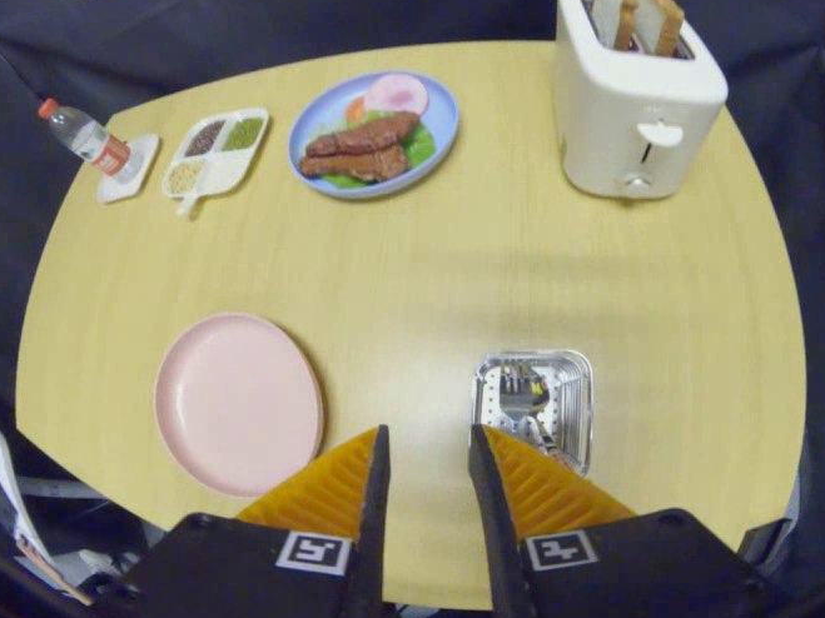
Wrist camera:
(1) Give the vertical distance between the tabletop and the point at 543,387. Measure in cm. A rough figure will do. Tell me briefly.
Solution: Its height is 3 centimetres.
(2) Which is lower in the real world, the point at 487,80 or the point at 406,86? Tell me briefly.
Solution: It's the point at 487,80.
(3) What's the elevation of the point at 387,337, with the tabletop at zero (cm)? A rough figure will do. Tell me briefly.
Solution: Its height is 0 centimetres.
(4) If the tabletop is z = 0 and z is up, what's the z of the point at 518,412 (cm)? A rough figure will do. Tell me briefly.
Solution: Its height is 3 centimetres.
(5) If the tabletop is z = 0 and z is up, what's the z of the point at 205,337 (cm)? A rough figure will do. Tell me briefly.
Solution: It's 2 centimetres up.
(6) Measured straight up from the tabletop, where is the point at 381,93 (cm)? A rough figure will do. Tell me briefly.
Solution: It's 2 centimetres up.
